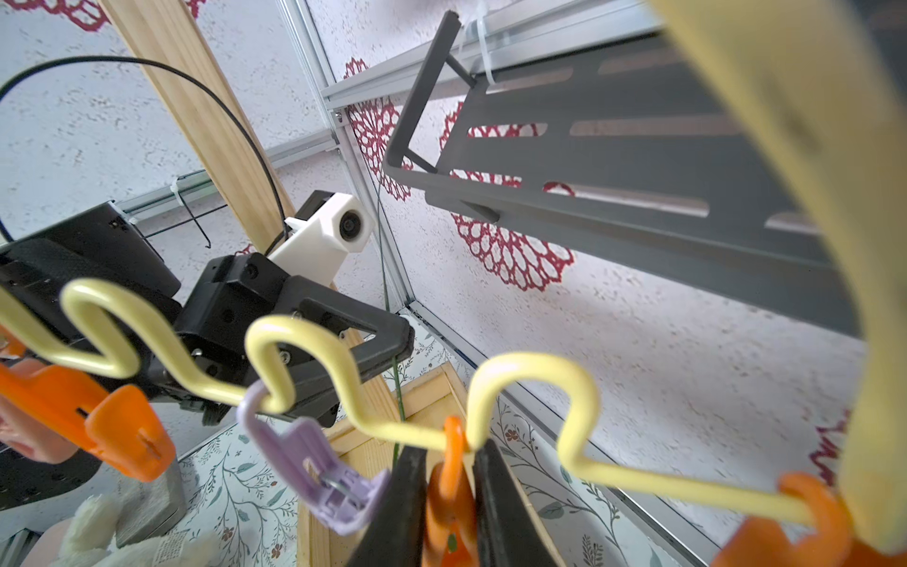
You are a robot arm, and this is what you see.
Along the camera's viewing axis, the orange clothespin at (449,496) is 7.2cm out.
